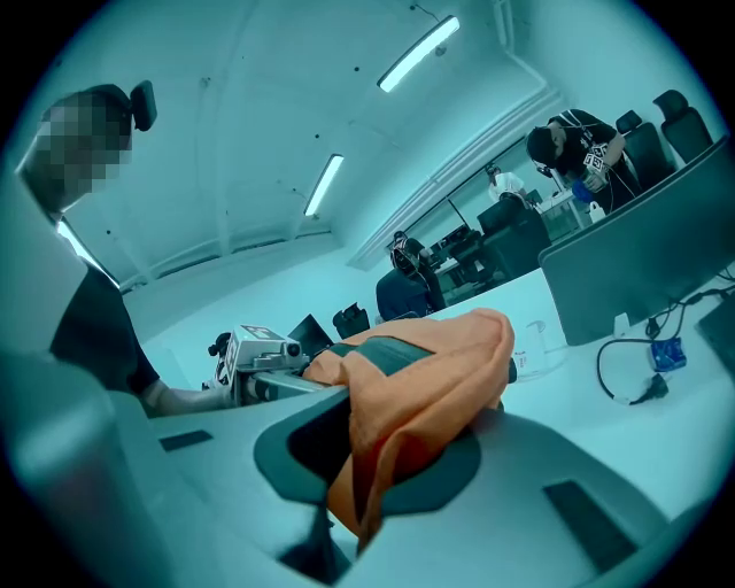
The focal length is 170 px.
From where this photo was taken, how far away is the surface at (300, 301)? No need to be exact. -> 3.1m
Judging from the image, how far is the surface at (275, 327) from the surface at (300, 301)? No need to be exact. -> 0.7m
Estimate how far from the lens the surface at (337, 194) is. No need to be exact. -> 3.3m
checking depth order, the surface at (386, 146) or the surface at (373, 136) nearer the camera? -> The surface at (373, 136)
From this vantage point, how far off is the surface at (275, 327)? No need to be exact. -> 2.7m
